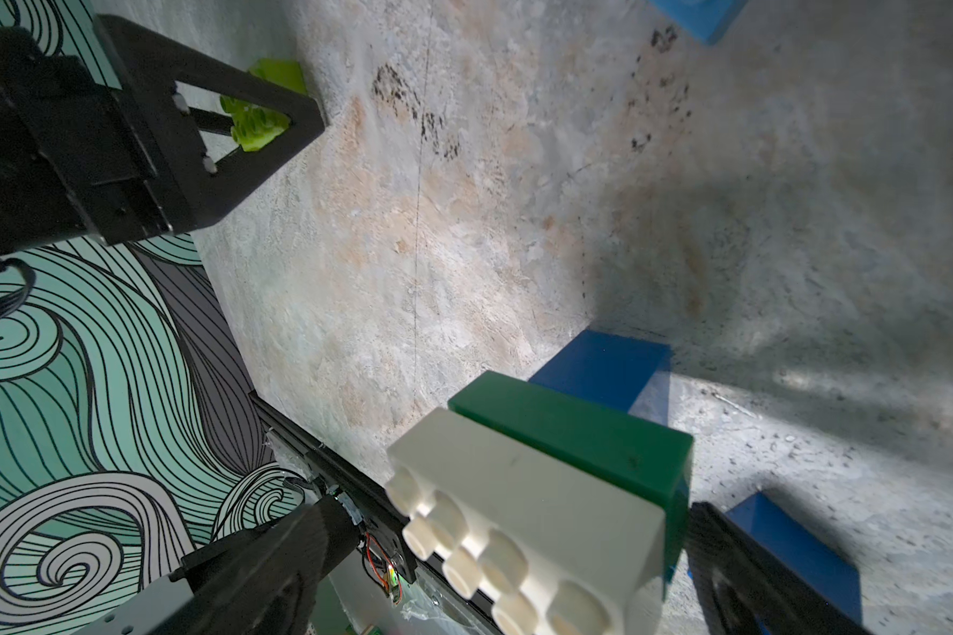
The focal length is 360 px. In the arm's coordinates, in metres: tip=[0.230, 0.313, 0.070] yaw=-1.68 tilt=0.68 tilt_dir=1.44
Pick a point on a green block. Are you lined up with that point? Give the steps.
Green block: pixel (637, 454)
Going straight down, the gripper lands at: (609, 394)
Error right in the picture ≈ 0.025 m
Error up in the picture ≈ 0.027 m, ignoring height (the point only appears below the landing spot because of the viewpoint)
Picture right, in the arm's axes = (cos(yaw), sin(yaw)) = (cos(-1.68), sin(-1.68)) = (-0.109, -0.994)
Picture up, in the arm's axes = (-sin(yaw), cos(yaw)) = (0.994, -0.109)
Move = error right · picture right + error up · picture up = 0.025 · (-0.109, -0.994) + 0.027 · (0.994, -0.109) = (0.024, -0.028) m
New position = tip + move = (0.230, 0.313) + (0.024, -0.028) = (0.254, 0.285) m
Distance to move = √(0.024² + (-0.028)²) = 0.037 m
Lined up (within 0.02 m)? 0.037 ≥ 0.02, so no
